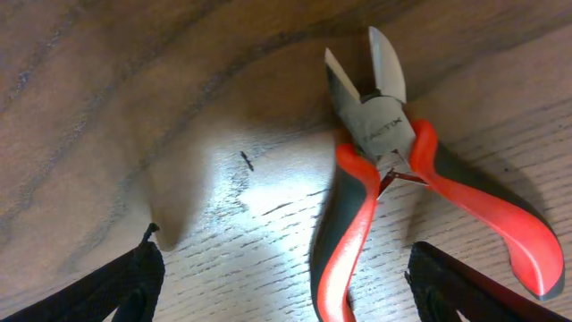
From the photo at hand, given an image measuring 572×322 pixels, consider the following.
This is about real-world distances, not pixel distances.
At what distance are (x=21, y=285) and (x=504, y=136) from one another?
0.175 meters

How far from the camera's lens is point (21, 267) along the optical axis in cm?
10.7

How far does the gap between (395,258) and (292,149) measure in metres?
0.057

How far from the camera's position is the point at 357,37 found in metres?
0.069

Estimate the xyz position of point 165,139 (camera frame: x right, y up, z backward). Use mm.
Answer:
(-33, 6, -82)

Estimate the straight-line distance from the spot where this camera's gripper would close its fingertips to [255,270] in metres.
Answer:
0.016

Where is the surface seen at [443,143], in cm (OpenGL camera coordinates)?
(4.5, 0.5, -8.2)

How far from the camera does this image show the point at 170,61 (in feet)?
0.236

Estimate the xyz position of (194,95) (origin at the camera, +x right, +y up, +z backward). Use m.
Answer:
(-0.023, 0.017, -0.076)

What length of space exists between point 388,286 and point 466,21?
3.58 inches

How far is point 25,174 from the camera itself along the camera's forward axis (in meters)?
0.088

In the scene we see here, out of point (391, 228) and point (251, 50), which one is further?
point (391, 228)

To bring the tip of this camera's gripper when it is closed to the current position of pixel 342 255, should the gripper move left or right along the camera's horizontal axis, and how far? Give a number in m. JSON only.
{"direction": "right", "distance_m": 0.018}

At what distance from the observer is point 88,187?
3.53 inches

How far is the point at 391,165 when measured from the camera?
0.085 meters

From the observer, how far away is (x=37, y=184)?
3.52 inches

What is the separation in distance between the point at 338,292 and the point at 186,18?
3.49 inches

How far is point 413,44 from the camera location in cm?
7.0

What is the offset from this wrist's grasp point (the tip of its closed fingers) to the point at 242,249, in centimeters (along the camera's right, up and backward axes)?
(-1.4, 0.4, -0.7)

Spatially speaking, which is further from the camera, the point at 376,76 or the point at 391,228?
the point at 391,228

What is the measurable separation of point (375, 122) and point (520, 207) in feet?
0.176

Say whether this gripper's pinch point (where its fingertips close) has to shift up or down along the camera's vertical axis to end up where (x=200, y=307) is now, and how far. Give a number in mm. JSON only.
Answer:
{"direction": "down", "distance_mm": 25}

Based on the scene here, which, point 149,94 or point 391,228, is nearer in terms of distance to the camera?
point 149,94

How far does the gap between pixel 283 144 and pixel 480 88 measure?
54 millimetres

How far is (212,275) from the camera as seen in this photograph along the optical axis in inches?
4.24
